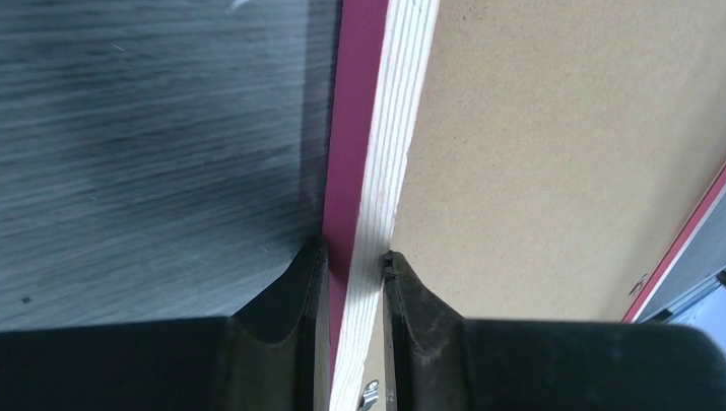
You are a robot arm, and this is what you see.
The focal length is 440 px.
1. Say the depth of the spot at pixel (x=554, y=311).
About 12.4in.
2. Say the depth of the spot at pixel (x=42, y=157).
About 3.7in.
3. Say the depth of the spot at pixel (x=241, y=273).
About 5.6in.
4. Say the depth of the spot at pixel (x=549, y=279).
About 10.8in.
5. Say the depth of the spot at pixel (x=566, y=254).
About 10.6in.
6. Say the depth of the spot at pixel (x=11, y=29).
About 3.1in.
